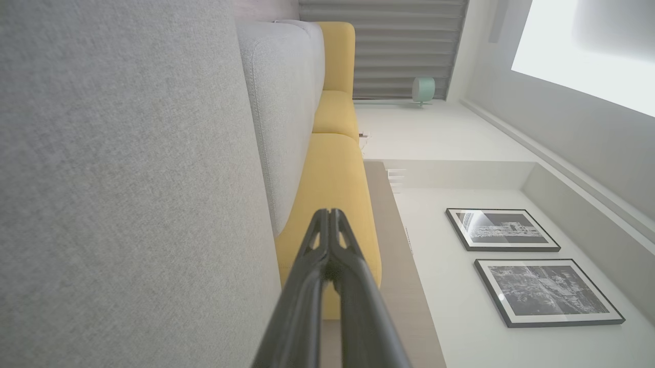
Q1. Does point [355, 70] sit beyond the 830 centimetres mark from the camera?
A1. nope

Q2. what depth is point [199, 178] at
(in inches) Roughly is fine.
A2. Looks like 9 inches.

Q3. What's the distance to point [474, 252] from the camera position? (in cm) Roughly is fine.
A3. Its depth is about 158 centimetres.

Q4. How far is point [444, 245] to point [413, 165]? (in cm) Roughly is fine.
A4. Somewhere around 73 centimetres.

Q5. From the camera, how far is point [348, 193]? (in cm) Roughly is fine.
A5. It's roughly 110 centimetres from the lens.

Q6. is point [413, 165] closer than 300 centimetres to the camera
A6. yep

